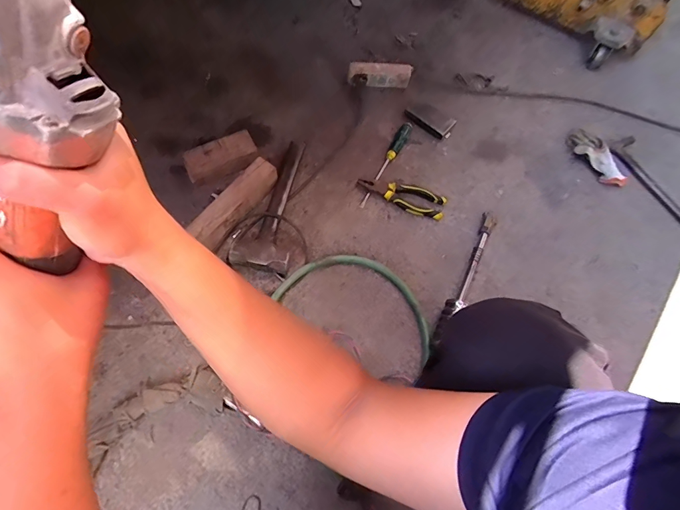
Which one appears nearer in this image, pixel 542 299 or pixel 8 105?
pixel 8 105

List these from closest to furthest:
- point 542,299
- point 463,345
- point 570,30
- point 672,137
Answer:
point 463,345 → point 542,299 → point 672,137 → point 570,30

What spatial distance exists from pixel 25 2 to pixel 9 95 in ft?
0.137

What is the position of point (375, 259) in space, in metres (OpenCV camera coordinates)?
(0.073, 0.010, 0.795)

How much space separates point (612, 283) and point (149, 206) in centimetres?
86.8

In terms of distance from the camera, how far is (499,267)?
790 millimetres

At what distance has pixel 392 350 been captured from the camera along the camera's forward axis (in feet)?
2.402

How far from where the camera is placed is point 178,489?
623mm

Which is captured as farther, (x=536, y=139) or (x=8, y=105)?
(x=536, y=139)

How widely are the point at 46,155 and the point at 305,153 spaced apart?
2.275ft

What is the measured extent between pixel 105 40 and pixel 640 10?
54.06 inches

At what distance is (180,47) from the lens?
101.5 centimetres

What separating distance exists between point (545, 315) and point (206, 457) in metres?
0.574

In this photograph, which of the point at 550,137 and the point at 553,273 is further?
the point at 550,137

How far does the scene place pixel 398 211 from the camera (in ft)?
2.737

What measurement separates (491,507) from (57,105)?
0.345 metres

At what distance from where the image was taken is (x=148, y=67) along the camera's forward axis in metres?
1.002

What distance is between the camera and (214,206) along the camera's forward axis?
753 mm

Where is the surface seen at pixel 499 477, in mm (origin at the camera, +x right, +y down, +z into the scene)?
(103, 143, 249)

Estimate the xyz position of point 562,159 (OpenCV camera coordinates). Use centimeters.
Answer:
(51.8, -22.4, 90.1)

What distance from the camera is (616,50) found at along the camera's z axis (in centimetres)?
99.4

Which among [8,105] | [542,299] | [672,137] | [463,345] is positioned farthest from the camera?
[672,137]

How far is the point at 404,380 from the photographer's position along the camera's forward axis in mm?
702
